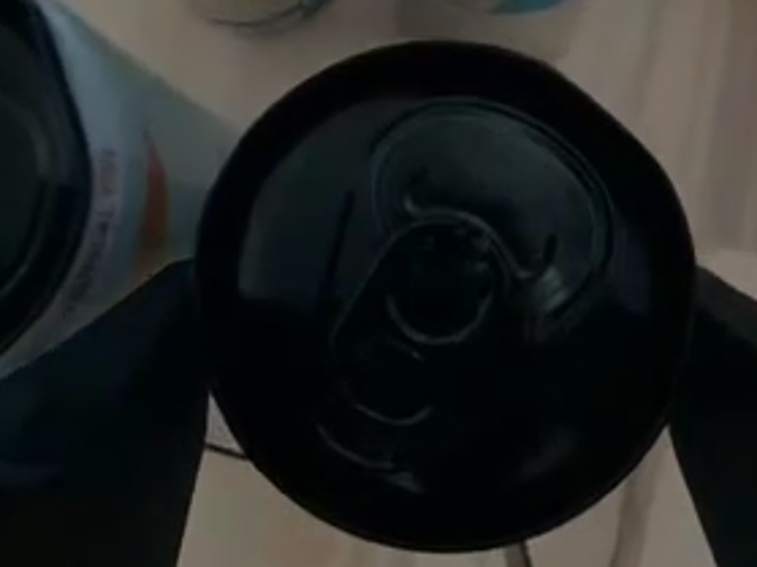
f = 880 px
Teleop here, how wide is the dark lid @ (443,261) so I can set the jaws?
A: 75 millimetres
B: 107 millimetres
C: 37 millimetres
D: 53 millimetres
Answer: D
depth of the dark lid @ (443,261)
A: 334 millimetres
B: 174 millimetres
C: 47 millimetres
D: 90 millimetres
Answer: D
